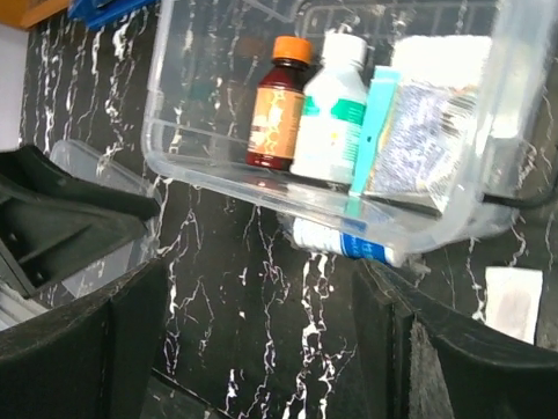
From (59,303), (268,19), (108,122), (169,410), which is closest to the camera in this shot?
(268,19)

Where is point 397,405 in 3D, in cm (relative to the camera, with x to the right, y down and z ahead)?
(2.5, 4.1, 9.4)

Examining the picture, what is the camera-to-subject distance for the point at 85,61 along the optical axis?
1.941 ft

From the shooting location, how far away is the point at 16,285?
287 mm

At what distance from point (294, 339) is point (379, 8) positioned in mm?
263

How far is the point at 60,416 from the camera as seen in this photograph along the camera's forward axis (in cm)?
7.4

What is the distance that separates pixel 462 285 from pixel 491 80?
15.4 centimetres

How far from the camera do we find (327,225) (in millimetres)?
214

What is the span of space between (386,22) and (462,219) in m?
0.21

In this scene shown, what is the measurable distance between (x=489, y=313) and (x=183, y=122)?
9.17 inches

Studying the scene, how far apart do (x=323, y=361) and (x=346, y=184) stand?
0.14 metres

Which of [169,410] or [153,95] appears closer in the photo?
[153,95]

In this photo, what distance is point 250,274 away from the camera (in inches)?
15.86

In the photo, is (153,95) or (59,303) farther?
(59,303)

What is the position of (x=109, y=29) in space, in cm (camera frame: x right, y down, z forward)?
(-20.7, -21.9, 55.6)

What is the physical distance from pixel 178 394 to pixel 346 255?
10.31 inches

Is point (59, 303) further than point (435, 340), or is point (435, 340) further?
point (59, 303)

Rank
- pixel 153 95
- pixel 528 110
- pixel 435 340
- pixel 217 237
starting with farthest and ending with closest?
pixel 217 237 → pixel 153 95 → pixel 528 110 → pixel 435 340

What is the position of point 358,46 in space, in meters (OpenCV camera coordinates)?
(0.054, -0.111, 0.311)

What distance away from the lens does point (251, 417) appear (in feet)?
1.30

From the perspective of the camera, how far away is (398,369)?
0.09 m

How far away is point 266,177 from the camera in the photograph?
0.32 m

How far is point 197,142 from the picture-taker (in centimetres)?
32.9
